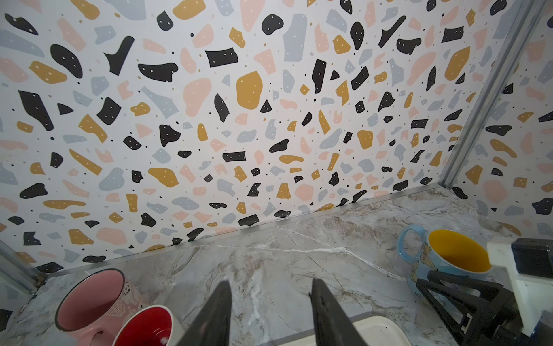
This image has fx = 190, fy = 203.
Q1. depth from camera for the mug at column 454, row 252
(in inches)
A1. Roughly 13.8 inches.

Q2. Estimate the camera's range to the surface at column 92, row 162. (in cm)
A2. Looks like 37.8 centimetres.

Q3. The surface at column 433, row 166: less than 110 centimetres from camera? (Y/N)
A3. Y

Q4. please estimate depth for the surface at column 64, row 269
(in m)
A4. I'd estimate 0.485 metres.

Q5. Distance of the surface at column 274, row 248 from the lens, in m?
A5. Around 0.482 metres.

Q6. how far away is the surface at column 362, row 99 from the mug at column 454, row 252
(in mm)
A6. Straight line: 339 millimetres.

